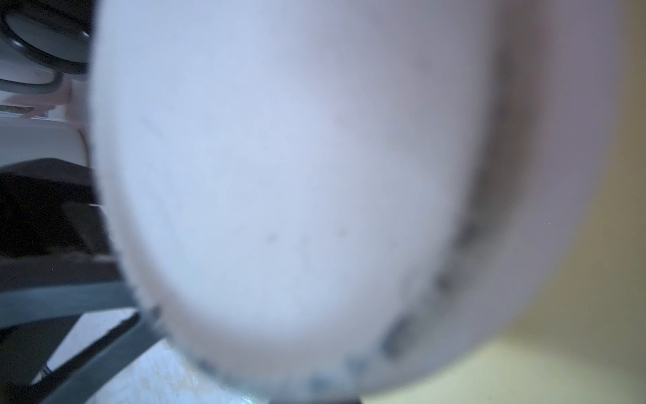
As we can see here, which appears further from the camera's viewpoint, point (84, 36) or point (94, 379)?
point (84, 36)

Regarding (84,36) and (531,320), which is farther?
(84,36)

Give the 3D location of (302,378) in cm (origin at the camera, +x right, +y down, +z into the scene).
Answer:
(-0.2, 3.7, 4.7)

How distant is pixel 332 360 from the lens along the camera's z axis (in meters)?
0.042

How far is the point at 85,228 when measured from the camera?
0.105m

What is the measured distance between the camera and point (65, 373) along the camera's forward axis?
2.47 inches

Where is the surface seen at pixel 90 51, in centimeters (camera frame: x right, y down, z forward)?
(-21.6, -12.6, 21.8)

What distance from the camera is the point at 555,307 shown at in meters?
0.082

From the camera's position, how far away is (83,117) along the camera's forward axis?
30.3 centimetres

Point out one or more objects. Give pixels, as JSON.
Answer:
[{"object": "speckled mug", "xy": [297, 175]}]

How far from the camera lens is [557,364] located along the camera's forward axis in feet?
0.271

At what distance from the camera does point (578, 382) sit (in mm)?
80

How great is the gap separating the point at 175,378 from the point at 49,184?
0.228 meters

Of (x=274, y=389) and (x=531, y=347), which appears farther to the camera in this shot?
(x=531, y=347)

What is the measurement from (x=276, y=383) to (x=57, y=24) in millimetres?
325

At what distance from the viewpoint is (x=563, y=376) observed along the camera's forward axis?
3.23 inches

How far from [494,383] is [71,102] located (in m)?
0.517

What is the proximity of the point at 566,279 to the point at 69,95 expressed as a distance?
524 mm
